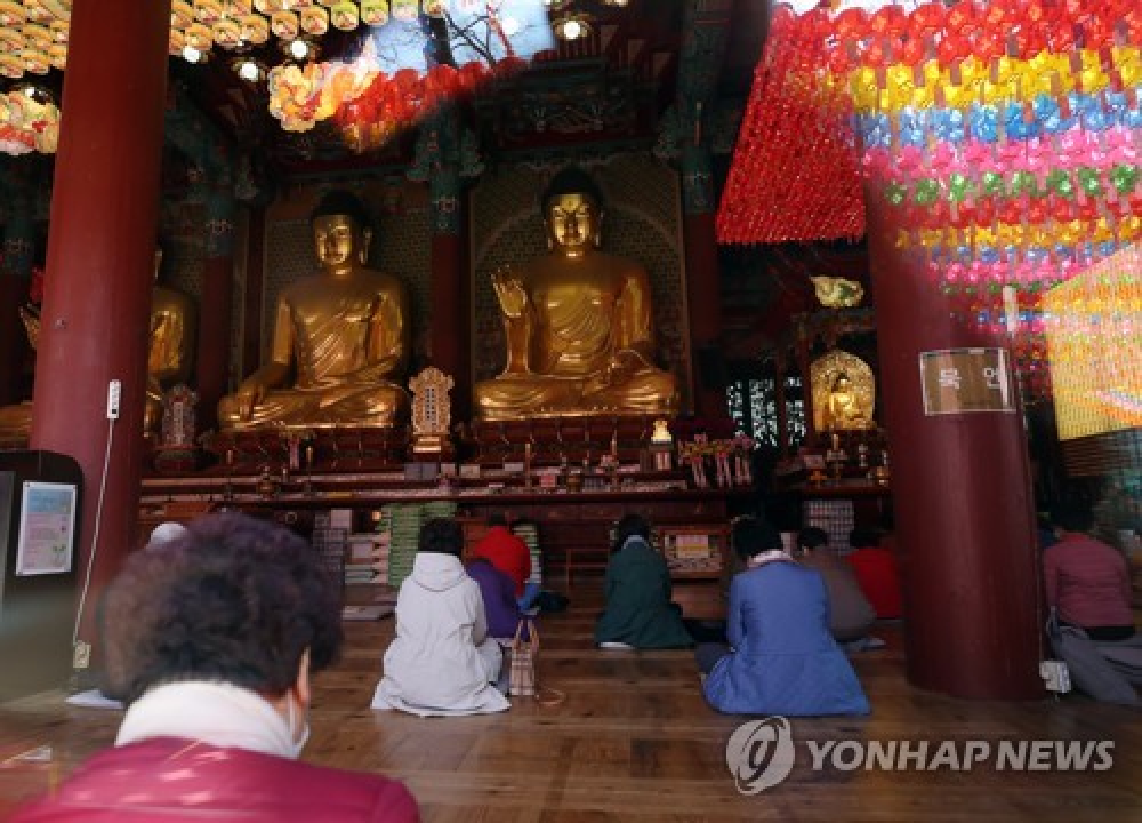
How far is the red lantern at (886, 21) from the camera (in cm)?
362.1
